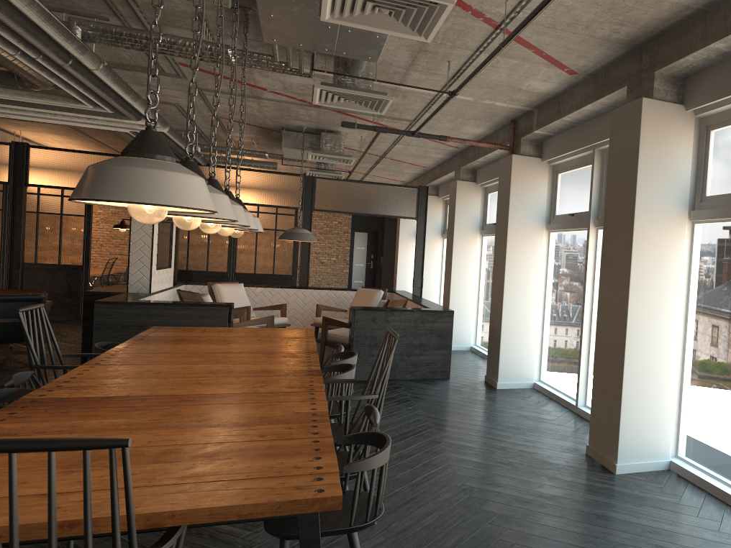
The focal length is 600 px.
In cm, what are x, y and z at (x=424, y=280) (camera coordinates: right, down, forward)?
(116, 12, 1223)

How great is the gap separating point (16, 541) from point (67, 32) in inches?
153

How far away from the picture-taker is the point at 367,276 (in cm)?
1867

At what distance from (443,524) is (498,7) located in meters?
3.17

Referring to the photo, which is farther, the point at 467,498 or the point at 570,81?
the point at 570,81

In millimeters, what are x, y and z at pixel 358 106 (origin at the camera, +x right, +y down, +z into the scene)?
(-43, -1446, 5460)

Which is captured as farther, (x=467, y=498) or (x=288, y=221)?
(x=288, y=221)

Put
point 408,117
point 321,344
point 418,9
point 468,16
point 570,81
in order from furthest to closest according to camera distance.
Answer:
point 321,344 > point 408,117 > point 570,81 > point 468,16 > point 418,9

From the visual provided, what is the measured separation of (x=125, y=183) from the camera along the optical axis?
188cm

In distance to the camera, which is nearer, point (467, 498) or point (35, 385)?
point (467, 498)

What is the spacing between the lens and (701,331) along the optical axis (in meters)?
3.79

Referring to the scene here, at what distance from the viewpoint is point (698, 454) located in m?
3.76

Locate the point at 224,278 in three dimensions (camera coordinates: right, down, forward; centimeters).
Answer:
(-240, 9, 1216)

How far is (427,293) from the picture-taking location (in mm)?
12252

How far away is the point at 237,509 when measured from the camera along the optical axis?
173 centimetres

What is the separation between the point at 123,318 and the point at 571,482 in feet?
15.9

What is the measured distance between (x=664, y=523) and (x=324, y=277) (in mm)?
13273

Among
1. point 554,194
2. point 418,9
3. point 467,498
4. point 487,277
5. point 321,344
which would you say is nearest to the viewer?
point 418,9

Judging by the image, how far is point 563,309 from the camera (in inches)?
245

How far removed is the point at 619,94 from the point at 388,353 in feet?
9.28

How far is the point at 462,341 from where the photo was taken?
9.50 metres

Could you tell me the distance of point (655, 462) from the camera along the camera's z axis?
3932 mm

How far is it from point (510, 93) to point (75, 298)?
889 cm
